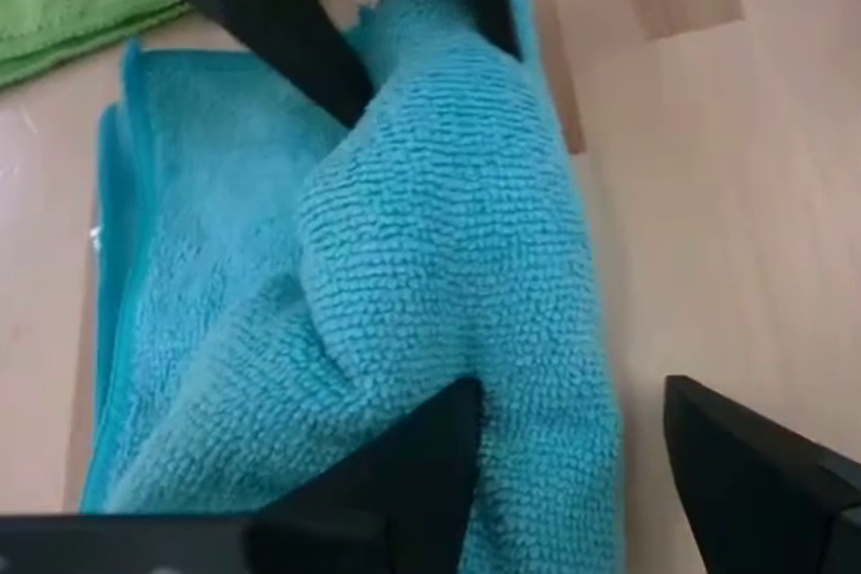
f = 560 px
1. Left or right of the claw is the green towel at (26, 29)?
left
2. In the wrist cam, what up/down offset separates the end effector's pointing axis from the green towel at (26, 29) in meters?
up by 0.077 metres
3. How much should the hand move in the plane normal to the approach direction to point right at the blue towel at (343, 268) in meters?
left by 0.038 metres and up by 0.030 metres
4. How far ahead of the fingertips, along the gripper's axis, is the green towel at (26, 29) in meters?
0.080 metres
5. Range to the blue towel at (343, 268) in meters?
0.092 metres
